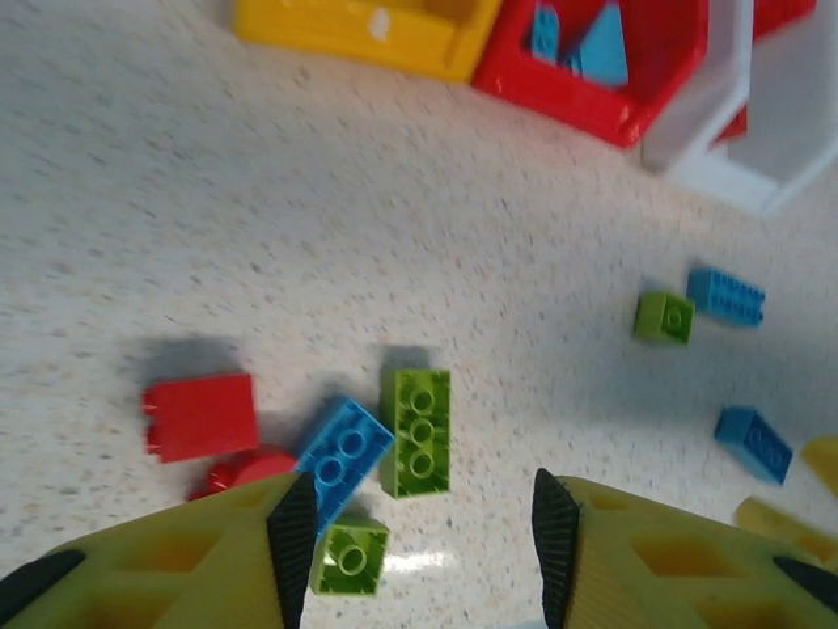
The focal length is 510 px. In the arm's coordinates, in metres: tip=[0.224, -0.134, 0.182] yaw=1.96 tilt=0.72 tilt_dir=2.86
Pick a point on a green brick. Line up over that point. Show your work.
Green brick: at (414, 393)
Where the gripper would land: (257, 408)
Gap right in the picture ≈ 0.073 m
Gap up in the picture ≈ 0.007 m
Picture right, in the arm's axes = (cos(yaw), sin(yaw)) = (cos(1.96), sin(1.96)) = (-0.379, 0.925)
Picture up, in the arm's axes = (-sin(yaw), cos(yaw)) = (-0.925, -0.379)
Move = gap right * picture right + gap up * picture up = 0.073 * (-0.379, 0.925) + 0.007 * (-0.925, -0.379) = (-0.034, 0.065) m
Goal = tip + move = (0.224, -0.134) + (-0.034, 0.065) = (0.190, -0.069) m
Distance to move = sqrt((-0.034)^2 + 0.065^2) = 0.073 m
Lined up before the move (within 0.02 m)? 0.073 >= 0.02, so no
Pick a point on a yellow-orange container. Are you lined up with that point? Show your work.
Yellow-orange container: at (435, 38)
Where the gripper would land: (257, 408)
Gap right in the picture ≈ 0.073 m
Gap up in the picture ≈ 0.182 m
Picture right, in the arm's axes = (cos(yaw), sin(yaw)) = (cos(1.96), sin(1.96)) = (-0.379, 0.925)
Picture up, in the arm's axes = (-sin(yaw), cos(yaw)) = (-0.925, -0.379)
Move = gap right * picture right + gap up * picture up = 0.073 * (-0.379, 0.925) + 0.182 * (-0.925, -0.379) = (-0.196, -0.001) m
Goal = tip + move = (0.224, -0.134) + (-0.196, -0.001) = (0.028, -0.135) m
Distance to move = sqrt((-0.196)^2 + (-0.001)^2) = 0.196 m
Lined up (within 0.02 m)? 0.196 >= 0.02, so no
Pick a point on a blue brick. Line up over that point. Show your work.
Blue brick: at (743, 431)
Where the gripper would land: (257, 408)
Gap right in the picture ≈ 0.347 m
Gap up in the picture ≈ -0.032 m
Picture right, in the arm's axes = (cos(yaw), sin(yaw)) = (cos(1.96), sin(1.96)) = (-0.379, 0.925)
Picture up, in the arm's axes = (-sin(yaw), cos(yaw)) = (-0.925, -0.379)
Move = gap right * picture right + gap up * picture up = 0.347 * (-0.379, 0.925) + (-0.032) * (-0.925, -0.379) = (-0.102, 0.333) m
Goal = tip + move = (0.224, -0.134) + (-0.102, 0.333) = (0.122, 0.199) m
Distance to move = sqrt((-0.102)^2 + 0.333^2) = 0.348 m
Lined up before the move (within 0.02 m)? 0.348 >= 0.02, so no
